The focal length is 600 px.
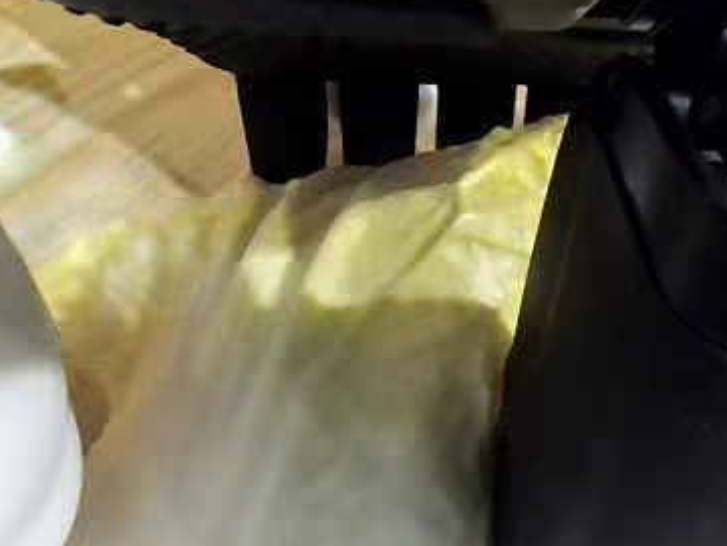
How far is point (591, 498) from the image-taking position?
2.36 inches

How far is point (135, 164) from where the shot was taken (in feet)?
0.474

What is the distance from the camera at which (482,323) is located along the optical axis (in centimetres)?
8.9

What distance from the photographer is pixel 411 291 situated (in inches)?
3.61

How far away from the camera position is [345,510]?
79 millimetres

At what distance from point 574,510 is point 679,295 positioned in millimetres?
30

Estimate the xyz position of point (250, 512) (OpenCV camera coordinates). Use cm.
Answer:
(-1.4, 3.0, 7.9)

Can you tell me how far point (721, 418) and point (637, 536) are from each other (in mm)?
19

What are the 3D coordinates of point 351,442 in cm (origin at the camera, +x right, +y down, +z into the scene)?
(-0.2, 2.3, 8.3)

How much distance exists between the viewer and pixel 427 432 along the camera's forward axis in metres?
0.082

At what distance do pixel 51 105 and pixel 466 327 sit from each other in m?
0.107

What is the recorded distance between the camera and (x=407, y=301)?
0.091 meters

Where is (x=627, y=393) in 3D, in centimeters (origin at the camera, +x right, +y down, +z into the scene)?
(2.3, 1.1, 5.2)

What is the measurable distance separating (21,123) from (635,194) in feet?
0.431

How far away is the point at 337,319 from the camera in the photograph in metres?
0.090

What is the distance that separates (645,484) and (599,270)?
0.022 m

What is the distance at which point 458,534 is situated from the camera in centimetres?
8.0
